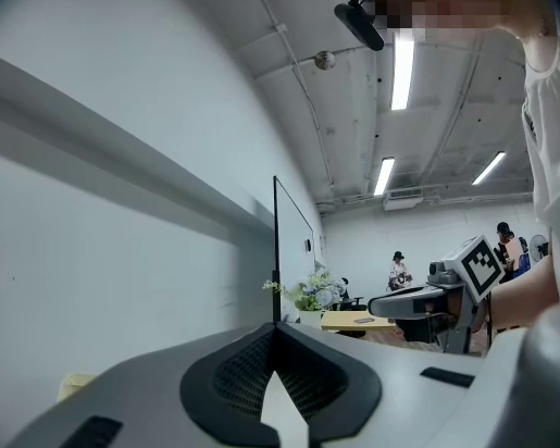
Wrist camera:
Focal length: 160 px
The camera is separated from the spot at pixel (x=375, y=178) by 3.89 m.
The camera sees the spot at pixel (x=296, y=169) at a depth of 2.74 m.
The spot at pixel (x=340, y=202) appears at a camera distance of 4.70 m.
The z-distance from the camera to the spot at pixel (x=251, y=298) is 1.11 m.
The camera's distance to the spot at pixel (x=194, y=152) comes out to 0.62 m.
